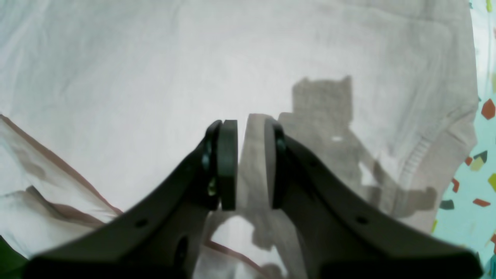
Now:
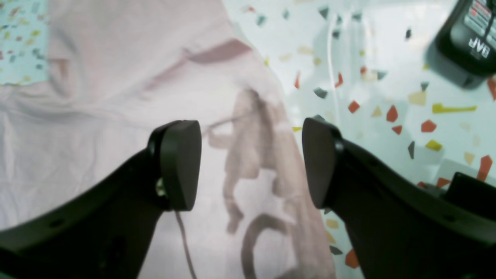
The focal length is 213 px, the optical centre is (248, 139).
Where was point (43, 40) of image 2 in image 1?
out of view
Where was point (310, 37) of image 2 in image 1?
out of view
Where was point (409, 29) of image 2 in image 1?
out of view
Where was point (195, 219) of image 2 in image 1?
[312, 50]
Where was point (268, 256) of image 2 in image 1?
[393, 103]
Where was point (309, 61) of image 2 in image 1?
out of view
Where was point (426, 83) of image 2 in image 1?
out of view
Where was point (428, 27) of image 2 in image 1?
out of view
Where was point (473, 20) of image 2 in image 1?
out of view
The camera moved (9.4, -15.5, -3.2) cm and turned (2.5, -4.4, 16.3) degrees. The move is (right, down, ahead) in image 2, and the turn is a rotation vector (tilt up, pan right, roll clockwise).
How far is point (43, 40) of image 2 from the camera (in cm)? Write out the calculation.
Match in image 1: out of view, so can't triangulate
Depth: about 25.0 cm
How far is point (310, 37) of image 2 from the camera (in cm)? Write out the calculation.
Match in image 1: out of view, so can't triangulate
Depth: about 19.4 cm
